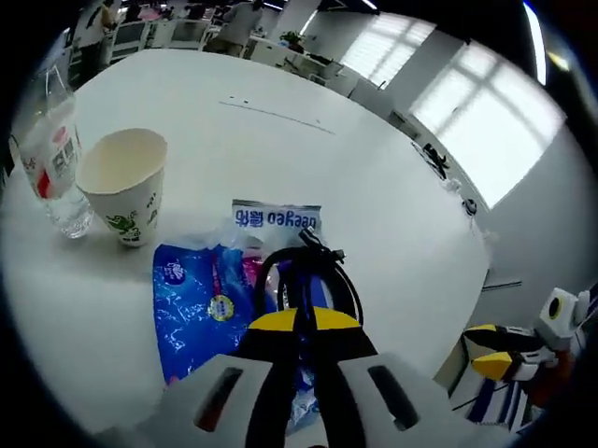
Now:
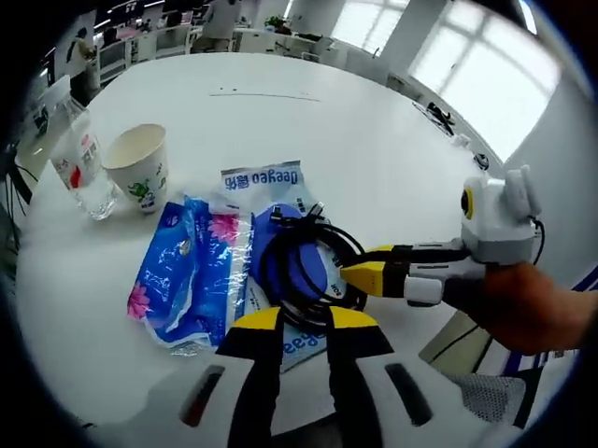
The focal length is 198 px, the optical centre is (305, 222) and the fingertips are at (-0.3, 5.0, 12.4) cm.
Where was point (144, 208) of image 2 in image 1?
[126, 241]
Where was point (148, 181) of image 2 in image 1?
[134, 215]
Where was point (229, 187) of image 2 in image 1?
[239, 222]
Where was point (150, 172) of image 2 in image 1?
[139, 203]
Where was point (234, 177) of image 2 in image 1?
[247, 211]
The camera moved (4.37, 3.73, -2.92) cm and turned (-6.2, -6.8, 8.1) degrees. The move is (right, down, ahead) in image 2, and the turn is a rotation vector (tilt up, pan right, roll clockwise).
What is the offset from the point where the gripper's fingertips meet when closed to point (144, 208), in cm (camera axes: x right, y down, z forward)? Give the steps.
Same point in image 1: (126, 241)
Lens distortion: too large to triangulate
Depth ≈ 16.1 cm
Right of the camera ≈ -17.4 cm
Down from the camera ≈ -1.5 cm
Offset = (right, down, depth) - fingertips = (-17.4, -1.5, 16.1) - (-0.3, 5.0, 12.4) = (-17.1, -6.5, 3.7) cm
Would closing now pinch that exact spot? no
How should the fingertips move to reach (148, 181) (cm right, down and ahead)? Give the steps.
Same point in image 1: (134, 215)
Lens distortion: too large to triangulate
Depth ≈ 13.8 cm
Right of the camera ≈ -14.6 cm
Down from the camera ≈ -3.8 cm
Offset = (right, down, depth) - fingertips = (-14.6, -3.8, 13.8) - (-0.3, 5.0, 12.4) = (-14.3, -8.8, 1.4) cm
Would closing now pinch that exact spot? no
